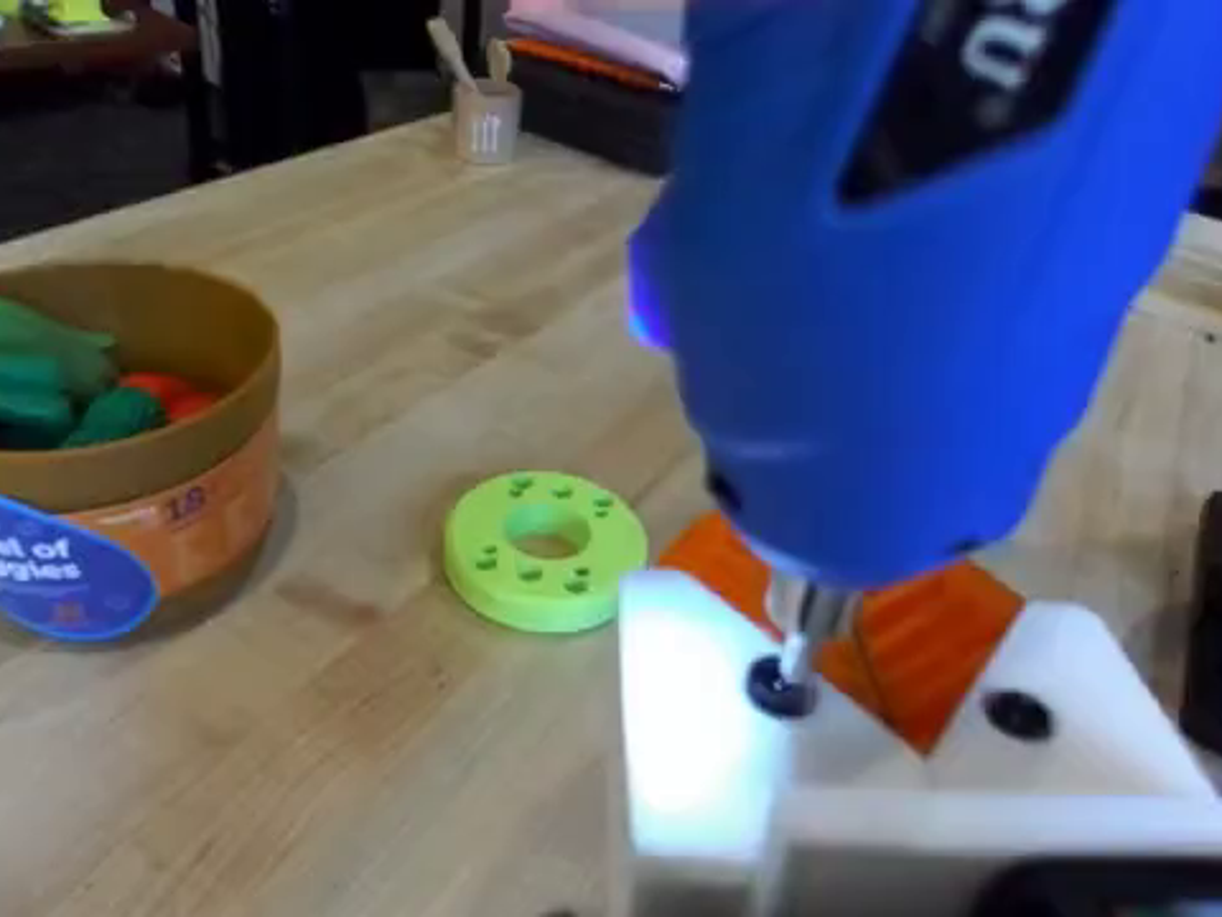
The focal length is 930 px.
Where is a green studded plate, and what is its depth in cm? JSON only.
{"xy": [540, 533], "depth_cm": 41.7}
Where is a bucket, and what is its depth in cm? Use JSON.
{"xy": [100, 536], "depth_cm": 30.7}
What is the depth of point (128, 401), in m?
0.337
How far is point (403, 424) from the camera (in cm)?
49.1
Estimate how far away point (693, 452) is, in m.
0.504
